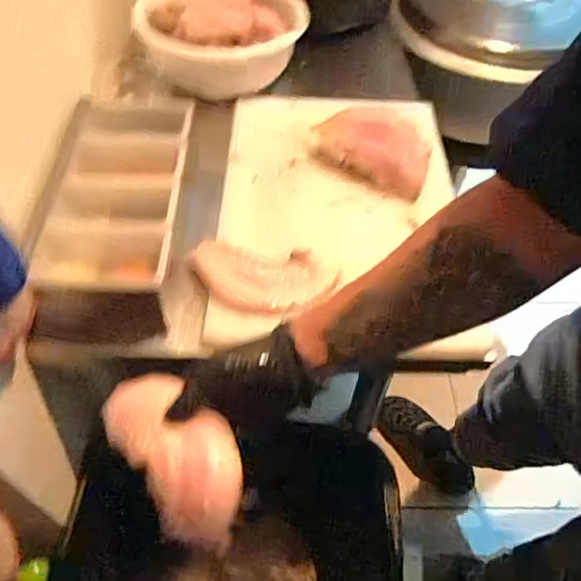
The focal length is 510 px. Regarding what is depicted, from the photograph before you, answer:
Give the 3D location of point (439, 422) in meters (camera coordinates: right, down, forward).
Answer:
(0.342, 0.304, 1.183)

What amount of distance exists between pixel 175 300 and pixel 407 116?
48.7 centimetres

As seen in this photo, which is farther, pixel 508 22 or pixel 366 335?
pixel 508 22

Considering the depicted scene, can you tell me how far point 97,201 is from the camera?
0.576 metres

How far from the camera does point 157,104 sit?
2.194 ft

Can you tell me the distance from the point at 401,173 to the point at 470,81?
0.358m

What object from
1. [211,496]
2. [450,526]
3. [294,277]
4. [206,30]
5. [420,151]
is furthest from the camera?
[450,526]

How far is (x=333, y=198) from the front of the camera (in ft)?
2.132

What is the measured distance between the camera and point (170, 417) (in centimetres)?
41.9

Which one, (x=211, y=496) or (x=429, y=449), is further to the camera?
(x=429, y=449)

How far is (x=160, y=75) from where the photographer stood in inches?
29.39

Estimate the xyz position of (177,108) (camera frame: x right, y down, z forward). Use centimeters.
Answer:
(-15.0, -24.2, 67.7)

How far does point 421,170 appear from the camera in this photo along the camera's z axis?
0.643m

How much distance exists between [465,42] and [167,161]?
60.2cm

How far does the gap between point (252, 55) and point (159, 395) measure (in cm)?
53.5

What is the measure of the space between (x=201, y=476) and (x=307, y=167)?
1.439ft

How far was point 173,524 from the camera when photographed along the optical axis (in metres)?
0.388

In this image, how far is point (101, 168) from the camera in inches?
23.17

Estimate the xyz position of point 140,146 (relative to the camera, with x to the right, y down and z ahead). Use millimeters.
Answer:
(-175, -168, 593)

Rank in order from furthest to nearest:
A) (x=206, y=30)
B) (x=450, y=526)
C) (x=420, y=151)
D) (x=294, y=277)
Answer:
(x=450, y=526) → (x=206, y=30) → (x=420, y=151) → (x=294, y=277)

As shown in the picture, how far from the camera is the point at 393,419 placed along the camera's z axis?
4.058 feet

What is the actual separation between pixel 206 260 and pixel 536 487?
1002mm

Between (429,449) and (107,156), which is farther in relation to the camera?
(429,449)
